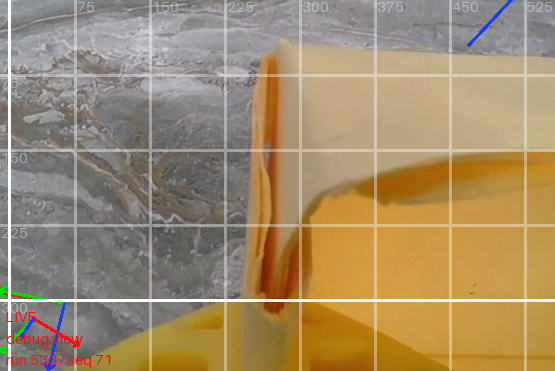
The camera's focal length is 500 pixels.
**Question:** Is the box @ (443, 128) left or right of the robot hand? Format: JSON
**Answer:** {"estimate": "right"}

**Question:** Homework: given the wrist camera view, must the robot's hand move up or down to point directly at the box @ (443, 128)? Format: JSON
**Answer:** {"estimate": "up"}

